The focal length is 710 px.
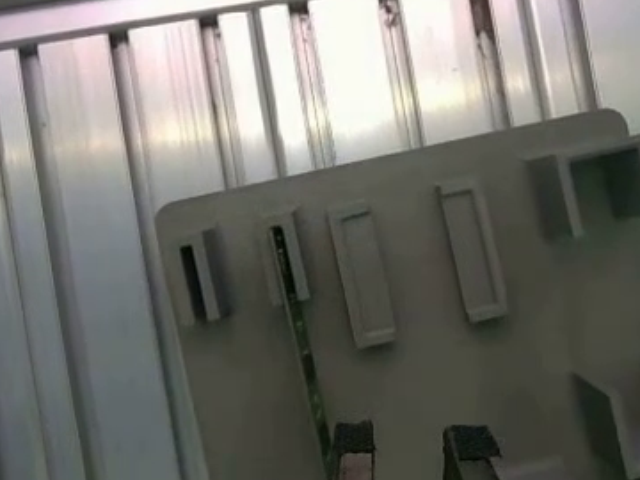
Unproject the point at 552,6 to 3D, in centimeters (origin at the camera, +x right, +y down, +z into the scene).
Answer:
(10.3, -10.4, 30.0)

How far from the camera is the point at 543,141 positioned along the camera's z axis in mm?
296

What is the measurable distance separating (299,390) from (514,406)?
0.091 metres

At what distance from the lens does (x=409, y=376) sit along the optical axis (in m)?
0.301

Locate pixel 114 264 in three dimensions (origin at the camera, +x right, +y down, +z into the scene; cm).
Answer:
(-8.8, 1.0, 31.2)

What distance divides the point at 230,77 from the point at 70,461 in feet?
0.587

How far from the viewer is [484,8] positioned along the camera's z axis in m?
0.306

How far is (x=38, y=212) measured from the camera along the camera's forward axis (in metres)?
0.311

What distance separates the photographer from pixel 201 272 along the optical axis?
280 mm

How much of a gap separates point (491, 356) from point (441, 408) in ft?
0.099

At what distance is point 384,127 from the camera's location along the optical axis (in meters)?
0.305

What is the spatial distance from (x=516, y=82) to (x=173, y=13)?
154mm

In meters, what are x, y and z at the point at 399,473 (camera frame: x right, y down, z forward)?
(0.034, 0.098, 0.304)

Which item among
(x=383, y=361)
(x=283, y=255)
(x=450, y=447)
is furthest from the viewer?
(x=383, y=361)

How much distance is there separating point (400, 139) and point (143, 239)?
0.120 m

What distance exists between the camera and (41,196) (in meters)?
0.314

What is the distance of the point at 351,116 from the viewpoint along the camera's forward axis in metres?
0.305

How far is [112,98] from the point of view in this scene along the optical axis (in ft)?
1.011

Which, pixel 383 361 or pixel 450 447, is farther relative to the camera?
pixel 383 361

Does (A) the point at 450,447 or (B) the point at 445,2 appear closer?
(A) the point at 450,447

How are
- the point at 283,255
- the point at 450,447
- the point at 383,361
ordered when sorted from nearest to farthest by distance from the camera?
the point at 450,447
the point at 283,255
the point at 383,361

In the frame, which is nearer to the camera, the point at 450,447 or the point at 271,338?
the point at 450,447

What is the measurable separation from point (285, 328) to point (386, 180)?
0.075 m
